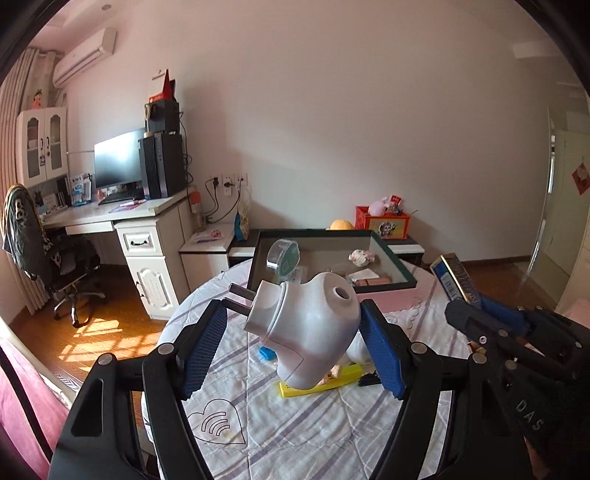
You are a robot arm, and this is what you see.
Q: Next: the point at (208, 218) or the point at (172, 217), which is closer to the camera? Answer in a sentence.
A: The point at (172, 217) is closer to the camera.
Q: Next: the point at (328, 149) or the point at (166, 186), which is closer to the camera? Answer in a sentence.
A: The point at (166, 186) is closer to the camera.
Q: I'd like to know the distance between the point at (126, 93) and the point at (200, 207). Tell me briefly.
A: Around 44.7 inches.
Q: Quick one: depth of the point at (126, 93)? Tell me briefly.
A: Approximately 42.5 inches.
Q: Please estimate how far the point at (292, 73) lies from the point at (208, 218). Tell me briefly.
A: Around 43.3 inches, point to point.
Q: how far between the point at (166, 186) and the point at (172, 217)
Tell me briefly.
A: Somewhere around 6.9 inches.
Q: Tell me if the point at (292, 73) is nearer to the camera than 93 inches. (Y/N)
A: Y
